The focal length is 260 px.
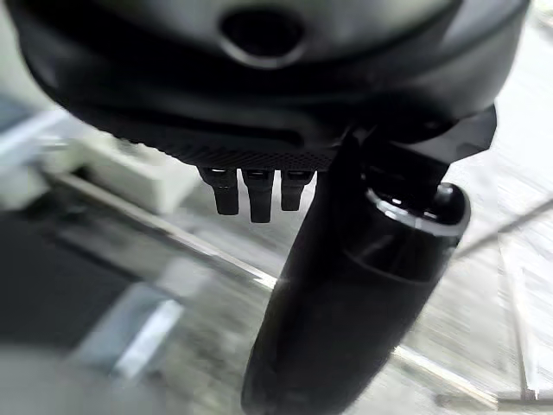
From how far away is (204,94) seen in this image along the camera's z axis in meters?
0.051

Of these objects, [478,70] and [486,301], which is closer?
[478,70]

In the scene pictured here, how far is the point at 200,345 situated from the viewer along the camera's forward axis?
572 millimetres

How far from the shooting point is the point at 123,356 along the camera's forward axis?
405 mm

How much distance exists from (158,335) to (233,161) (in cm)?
46.5

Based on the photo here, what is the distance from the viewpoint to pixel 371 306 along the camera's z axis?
6.1cm

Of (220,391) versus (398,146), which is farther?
(220,391)

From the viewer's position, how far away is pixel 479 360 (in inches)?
28.45

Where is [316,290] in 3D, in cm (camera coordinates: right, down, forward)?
(0.7, 1.8, 6.6)

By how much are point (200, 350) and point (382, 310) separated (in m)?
0.607

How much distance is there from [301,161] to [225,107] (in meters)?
0.025

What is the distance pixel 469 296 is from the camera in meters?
0.826

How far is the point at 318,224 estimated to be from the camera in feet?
0.212

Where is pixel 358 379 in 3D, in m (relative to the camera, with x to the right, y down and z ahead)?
(0.020, 0.046, 0.074)

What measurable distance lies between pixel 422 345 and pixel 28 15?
33.88 inches

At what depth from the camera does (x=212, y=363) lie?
0.561m

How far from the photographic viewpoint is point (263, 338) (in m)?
0.084

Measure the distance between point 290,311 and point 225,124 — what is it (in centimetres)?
5.1

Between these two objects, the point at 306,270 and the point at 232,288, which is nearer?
the point at 306,270

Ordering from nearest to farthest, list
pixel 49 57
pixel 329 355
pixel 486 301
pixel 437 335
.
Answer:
pixel 49 57, pixel 329 355, pixel 437 335, pixel 486 301

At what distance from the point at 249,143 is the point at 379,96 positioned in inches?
1.16

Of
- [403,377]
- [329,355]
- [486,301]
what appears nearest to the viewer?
[329,355]

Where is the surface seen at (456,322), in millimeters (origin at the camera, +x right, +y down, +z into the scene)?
(494, 304, 769)
